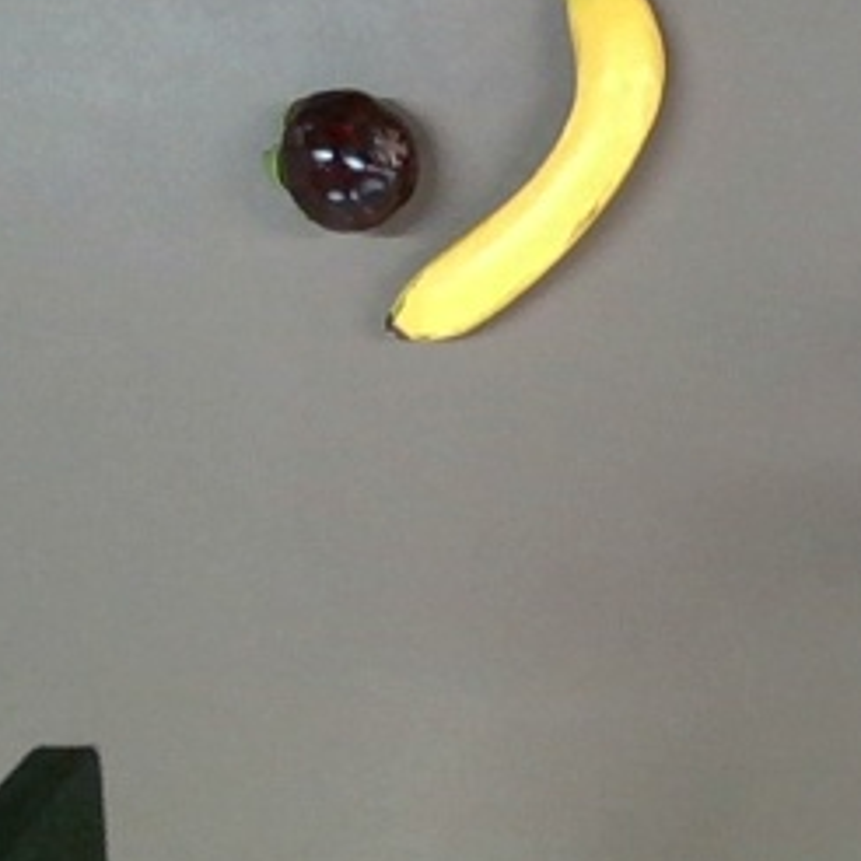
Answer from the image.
Question: If one person said the dark fruit @ (348,162) is left of the banana and another said the banana is left of the dark fruit @ (348,162), which claim would be right, the second claim or the first claim?
1) the first claim
2) the second claim
Answer: 1)

Question: Which direction would be a mistaken instruction for sliding from the banana over to the dark fruit @ (348,162) in this image, left or right?
1) right
2) left
Answer: 1)

